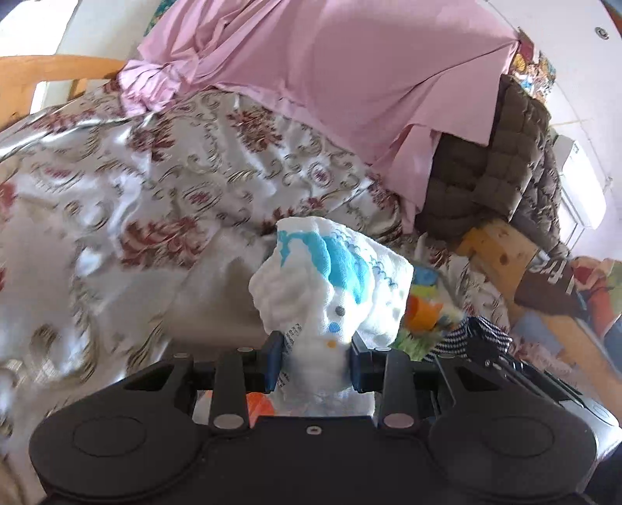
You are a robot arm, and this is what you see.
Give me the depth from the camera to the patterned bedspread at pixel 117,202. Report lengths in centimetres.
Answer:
About 30.0 centimetres from the camera.
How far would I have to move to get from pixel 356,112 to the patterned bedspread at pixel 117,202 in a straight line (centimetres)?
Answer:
Roughly 89.5 centimetres.
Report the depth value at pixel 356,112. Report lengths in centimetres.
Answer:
I'd estimate 93.7 centimetres.
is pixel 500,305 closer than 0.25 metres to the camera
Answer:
Nope
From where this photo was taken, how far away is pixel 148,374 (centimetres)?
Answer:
It's 7.6 centimetres away.
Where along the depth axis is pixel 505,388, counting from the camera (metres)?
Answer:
Somewhere near 0.065 metres.
